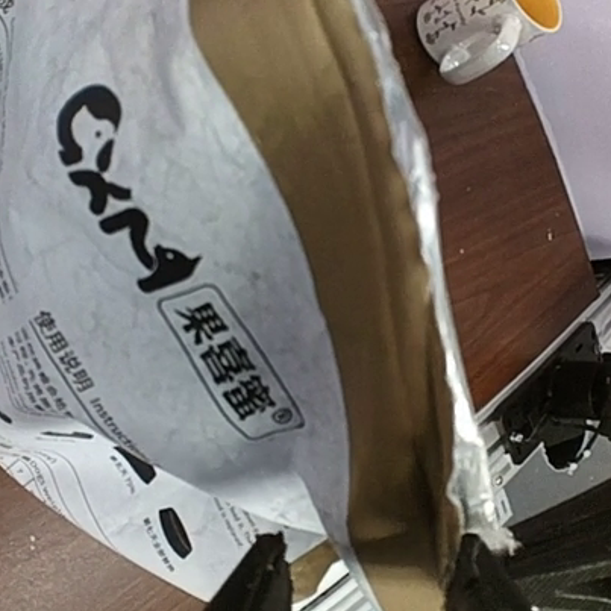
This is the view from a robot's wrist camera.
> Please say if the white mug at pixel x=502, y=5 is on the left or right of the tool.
Right
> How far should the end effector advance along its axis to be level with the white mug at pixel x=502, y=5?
About 38 centimeters
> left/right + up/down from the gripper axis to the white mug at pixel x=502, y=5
11 centimeters to the right; 15 centimeters up
